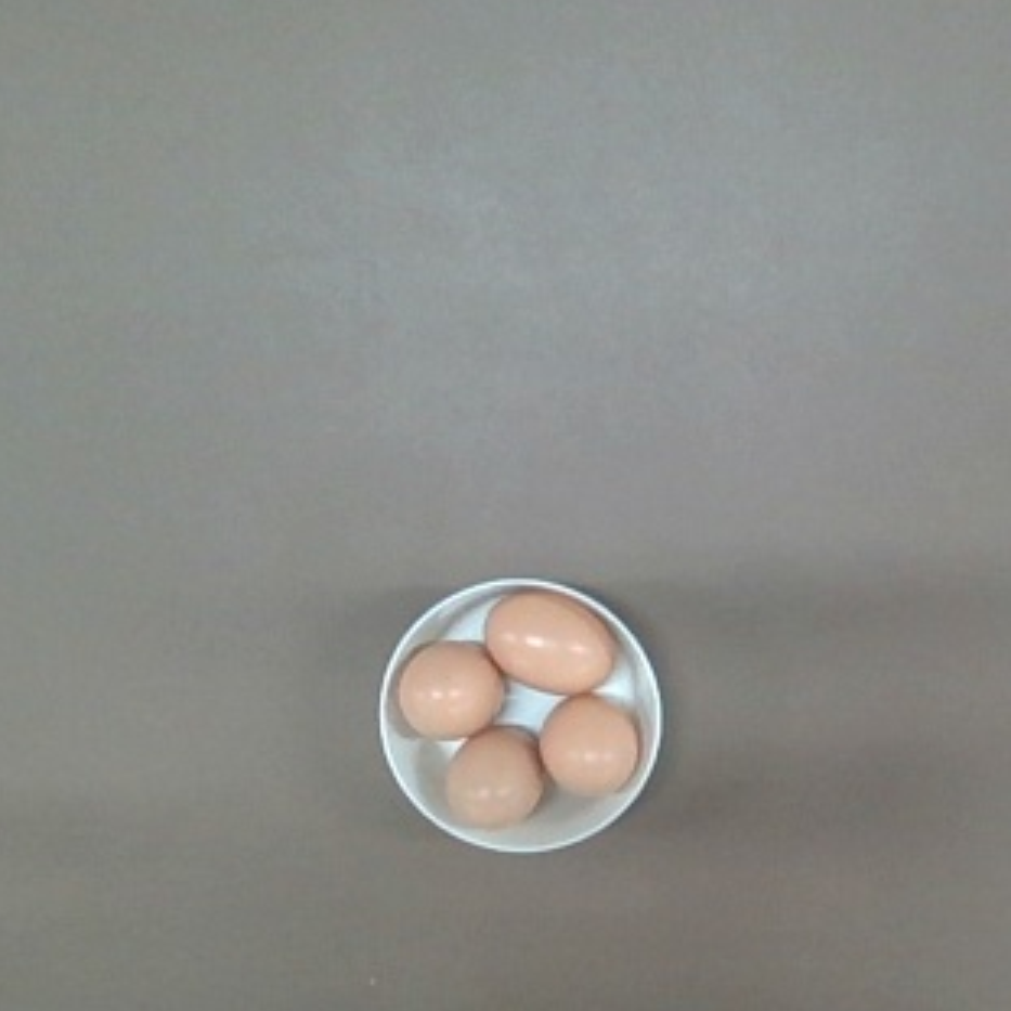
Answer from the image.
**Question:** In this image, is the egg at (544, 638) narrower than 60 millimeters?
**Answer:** yes

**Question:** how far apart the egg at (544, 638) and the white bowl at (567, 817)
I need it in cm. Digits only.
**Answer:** 8.3

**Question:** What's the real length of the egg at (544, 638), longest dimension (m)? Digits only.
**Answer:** 0.056

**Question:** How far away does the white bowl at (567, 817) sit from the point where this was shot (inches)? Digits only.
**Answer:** 21.9

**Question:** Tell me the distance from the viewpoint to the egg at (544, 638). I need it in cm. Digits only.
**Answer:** 52.9

